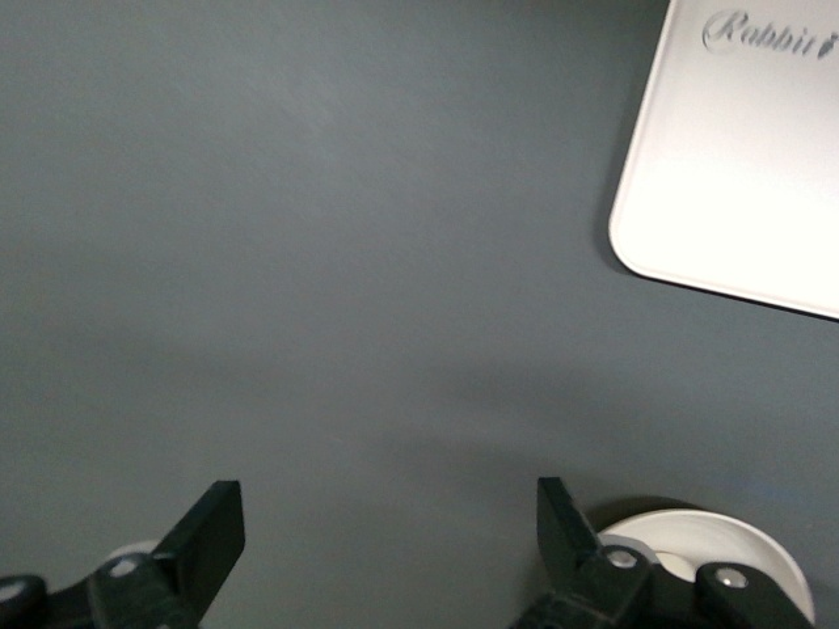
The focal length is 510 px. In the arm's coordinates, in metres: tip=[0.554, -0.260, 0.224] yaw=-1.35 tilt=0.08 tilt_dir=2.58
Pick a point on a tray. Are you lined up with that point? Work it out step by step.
Tray: at (747, 172)
Spot straight below the gripper: (427, 357)
Offset right in the image ≈ 0.226 m
Offset up in the image ≈ 0.132 m
Image right, in the arm's axes = (cos(yaw), sin(yaw)) = (cos(-1.35), sin(-1.35)) = (0.219, -0.976)
Image up, in the arm's axes = (-sin(yaw), cos(yaw)) = (0.976, 0.219)
Move = offset right × image right + offset up × image up = 0.226 × (0.219, -0.976) + 0.132 × (0.976, 0.219) = (0.178, -0.192) m
New position = tip + move = (0.554, -0.260) + (0.178, -0.192) = (0.732, -0.452) m
Length of the move = √(0.178² + (-0.192)²) = 0.262 m
Lined up (within 0.02 m)? 0.262 ≥ 0.02, so no
